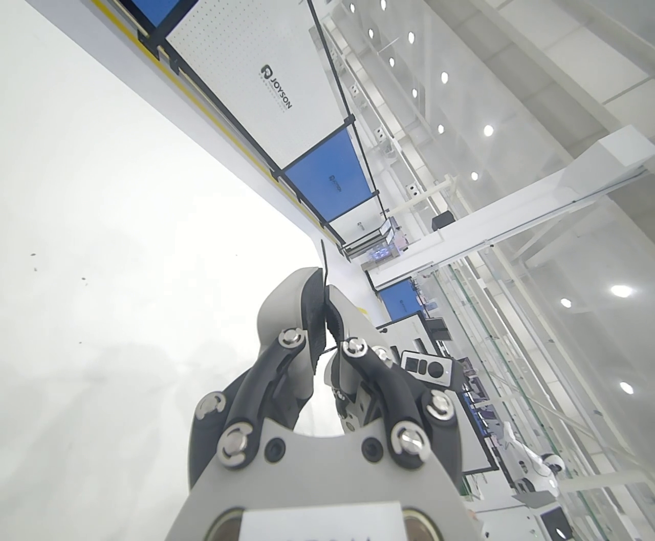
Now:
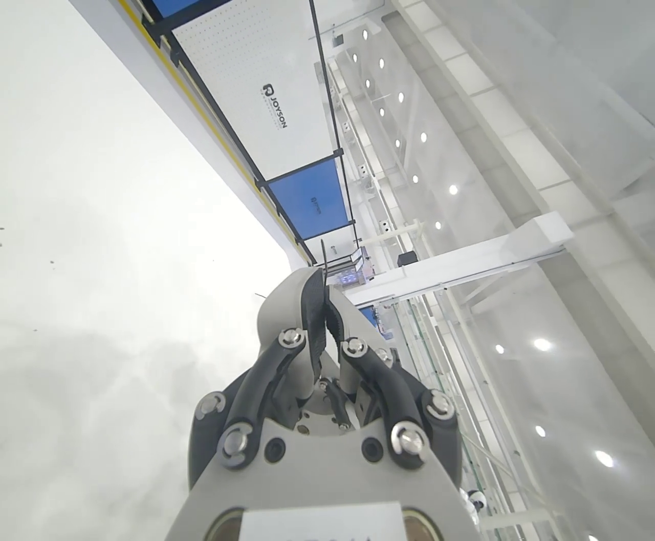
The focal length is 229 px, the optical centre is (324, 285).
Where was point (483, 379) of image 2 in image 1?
[548, 338]
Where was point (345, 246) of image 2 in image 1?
[372, 220]
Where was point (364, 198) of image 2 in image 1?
[385, 164]
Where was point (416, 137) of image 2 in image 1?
[435, 80]
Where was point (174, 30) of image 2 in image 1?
[167, 37]
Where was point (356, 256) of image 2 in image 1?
[385, 229]
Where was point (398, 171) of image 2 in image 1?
[420, 125]
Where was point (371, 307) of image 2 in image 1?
[409, 279]
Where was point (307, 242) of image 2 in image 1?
[332, 223]
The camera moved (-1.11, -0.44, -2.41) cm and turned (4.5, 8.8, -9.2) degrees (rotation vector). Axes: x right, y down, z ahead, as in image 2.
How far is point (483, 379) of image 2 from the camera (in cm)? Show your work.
Match in image 1: (548, 338)
Lens distortion: small
With the camera's turn undone = (548, 338) rotated by (-4.5, -8.8, 9.2) degrees = (481, 379)
Disparity in x = 481 − 483 = -2 px, too small to triangulate
Depth ≈ 489.0 cm
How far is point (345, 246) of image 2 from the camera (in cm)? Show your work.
Match in image 1: (372, 220)
Lens distortion: small
With the camera's turn undone = (372, 220) rotated by (-4.5, -8.8, 9.2) degrees = (344, 246)
Disparity in x = 344 − 345 = -1 px, too small to triangulate
Depth ≈ 377.8 cm
